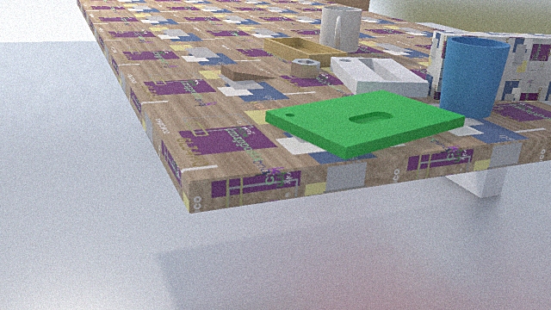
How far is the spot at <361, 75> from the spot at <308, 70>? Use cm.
8.3
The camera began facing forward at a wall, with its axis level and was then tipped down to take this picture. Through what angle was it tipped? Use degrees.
22
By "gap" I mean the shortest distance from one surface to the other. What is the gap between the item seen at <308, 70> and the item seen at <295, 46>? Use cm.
2.4
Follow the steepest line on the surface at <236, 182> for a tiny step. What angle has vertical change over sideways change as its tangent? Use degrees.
89
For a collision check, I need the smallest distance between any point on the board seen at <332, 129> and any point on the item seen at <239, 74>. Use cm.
14.6
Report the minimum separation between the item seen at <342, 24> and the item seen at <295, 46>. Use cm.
3.1
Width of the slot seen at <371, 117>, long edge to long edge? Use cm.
2.5
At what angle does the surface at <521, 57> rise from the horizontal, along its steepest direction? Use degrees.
90
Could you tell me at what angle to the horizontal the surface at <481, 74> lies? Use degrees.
87
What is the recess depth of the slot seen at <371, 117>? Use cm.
0.5
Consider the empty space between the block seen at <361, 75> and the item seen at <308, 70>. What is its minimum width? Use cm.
2.6
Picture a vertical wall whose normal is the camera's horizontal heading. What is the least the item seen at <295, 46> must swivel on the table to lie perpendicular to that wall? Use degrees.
31
